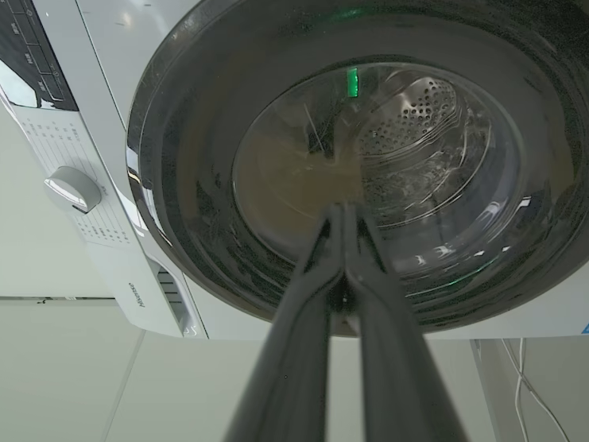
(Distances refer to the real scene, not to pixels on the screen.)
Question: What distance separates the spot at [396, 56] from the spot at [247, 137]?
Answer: about 5.7 inches

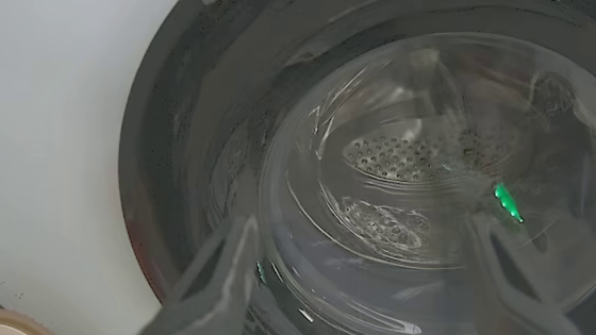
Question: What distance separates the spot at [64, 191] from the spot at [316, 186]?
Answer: about 8.4 inches

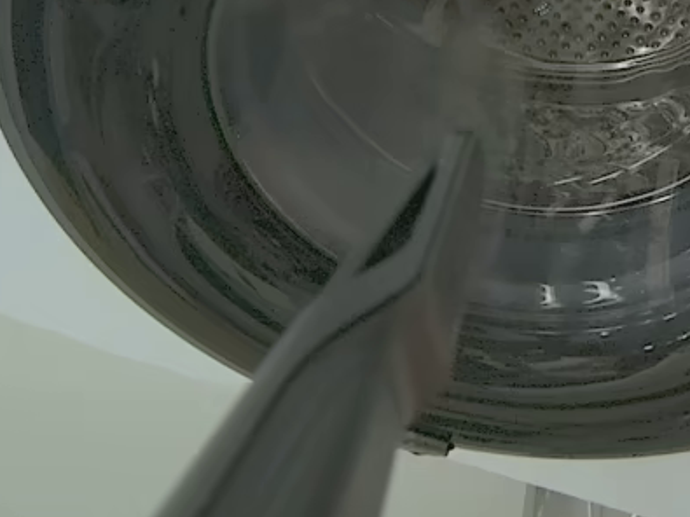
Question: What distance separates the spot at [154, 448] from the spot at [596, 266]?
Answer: about 40.7 inches

